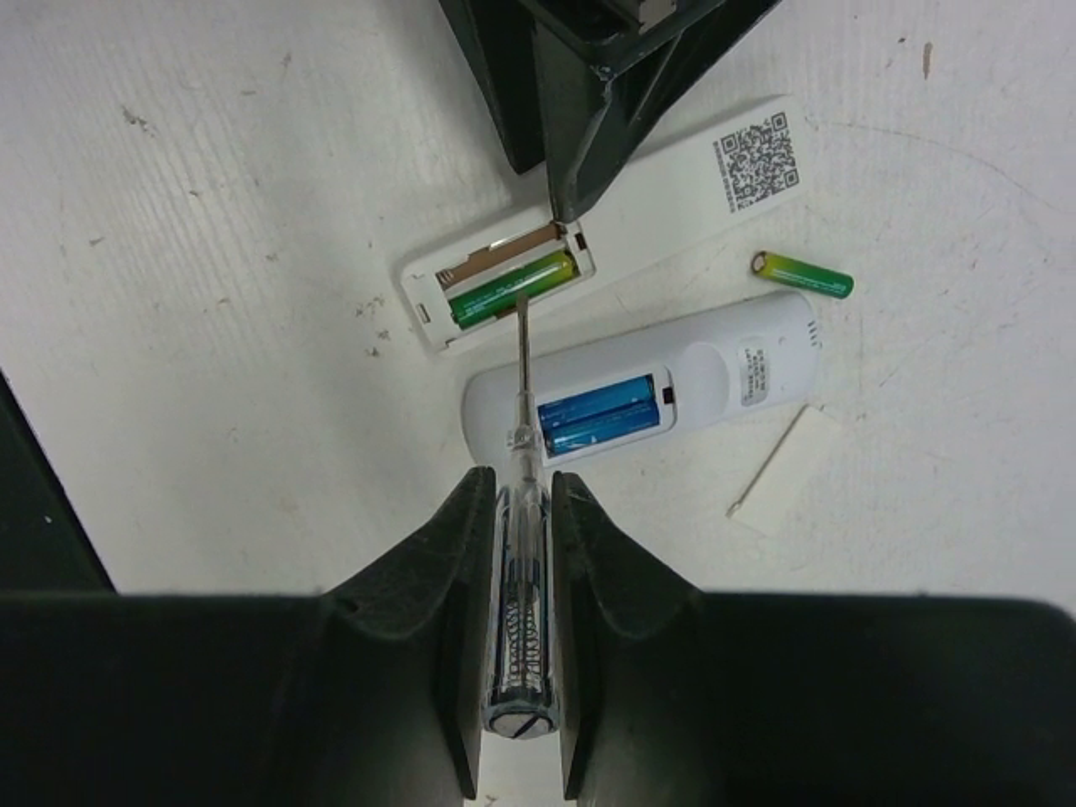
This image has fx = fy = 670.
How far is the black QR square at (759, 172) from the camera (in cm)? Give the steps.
Physical span ≈ 2.4 cm
Endpoints: (749, 127), (766, 197)
Span in pixels = sqrt((766 - 749)^2 + (197 - 127)^2) = 72 px
Distance from the camera = focal length * physical span / span in pixels = 670 * 2.4 / 72 = 22.3 cm
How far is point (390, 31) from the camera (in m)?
0.205
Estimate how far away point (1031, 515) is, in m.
0.351
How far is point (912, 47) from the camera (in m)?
0.249
